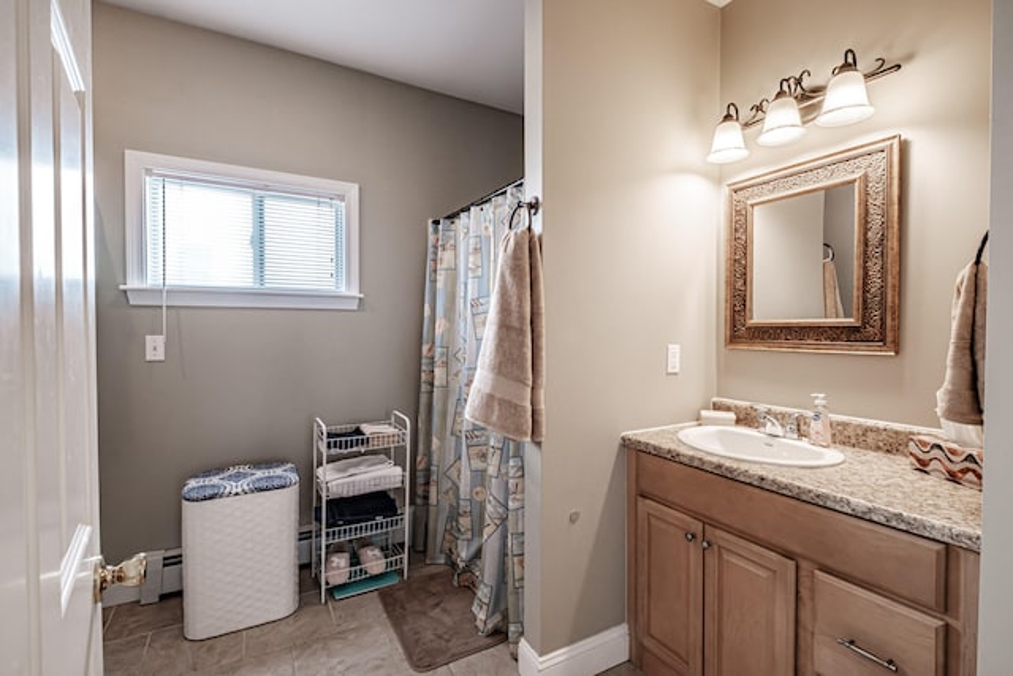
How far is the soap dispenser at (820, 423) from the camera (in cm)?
165.7
